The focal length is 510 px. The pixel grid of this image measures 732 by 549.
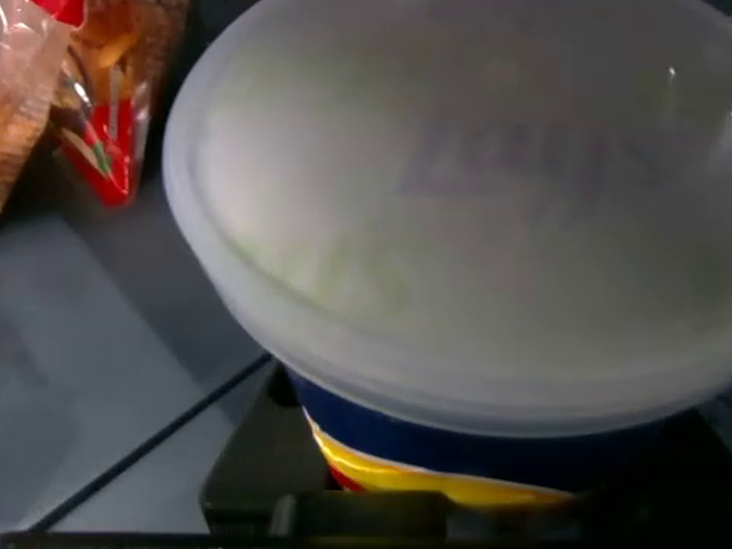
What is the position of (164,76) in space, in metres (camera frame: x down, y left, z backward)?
(-0.127, 0.128, -0.339)

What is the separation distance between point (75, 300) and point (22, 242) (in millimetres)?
65

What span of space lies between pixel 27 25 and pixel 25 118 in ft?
0.165

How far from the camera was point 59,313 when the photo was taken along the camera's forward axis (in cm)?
30.4

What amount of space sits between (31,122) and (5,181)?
44 millimetres

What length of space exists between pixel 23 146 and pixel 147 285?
105mm

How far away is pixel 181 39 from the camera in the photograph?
34.4 centimetres

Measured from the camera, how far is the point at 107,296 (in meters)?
0.311

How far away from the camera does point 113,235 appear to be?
1.111ft

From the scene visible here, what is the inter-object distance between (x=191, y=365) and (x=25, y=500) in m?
0.088

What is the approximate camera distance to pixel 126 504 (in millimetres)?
239

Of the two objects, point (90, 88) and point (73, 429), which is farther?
point (90, 88)

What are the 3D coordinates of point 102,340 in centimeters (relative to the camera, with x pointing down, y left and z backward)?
(3.7, 14.3, -29.2)

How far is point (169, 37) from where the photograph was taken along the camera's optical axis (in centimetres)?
33.1

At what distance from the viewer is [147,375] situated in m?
0.278

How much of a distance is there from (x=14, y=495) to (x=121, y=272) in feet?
0.416

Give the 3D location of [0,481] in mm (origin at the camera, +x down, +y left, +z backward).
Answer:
(95, 165, -248)

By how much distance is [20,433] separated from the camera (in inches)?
10.28

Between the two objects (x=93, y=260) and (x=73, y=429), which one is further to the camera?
(x=93, y=260)

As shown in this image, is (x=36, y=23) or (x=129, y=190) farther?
(x=129, y=190)

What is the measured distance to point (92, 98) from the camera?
1.031 feet
